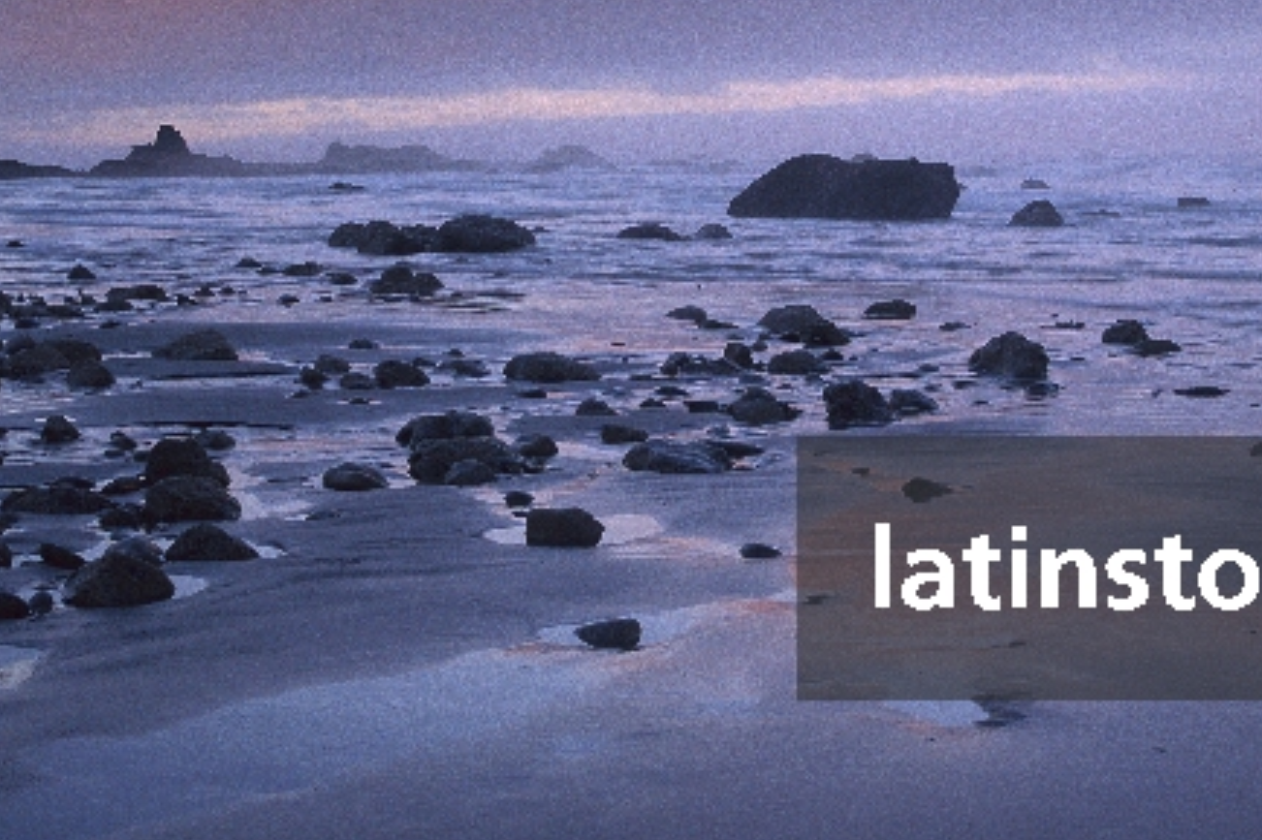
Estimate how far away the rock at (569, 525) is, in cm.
699.6
